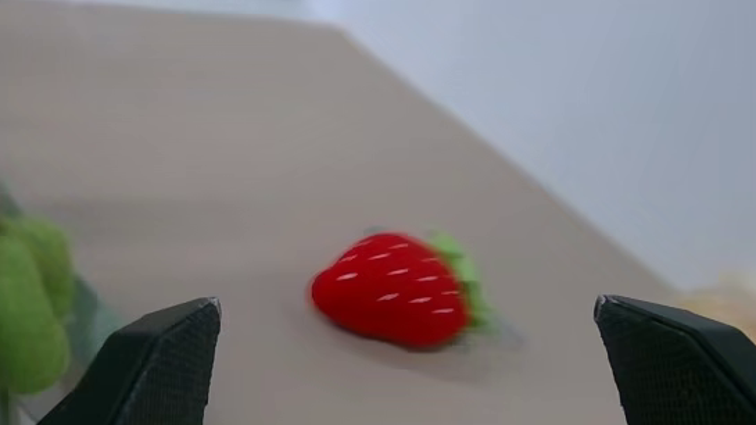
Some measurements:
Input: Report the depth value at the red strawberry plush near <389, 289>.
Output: About 34 cm
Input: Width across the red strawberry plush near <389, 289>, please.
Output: About 9 cm
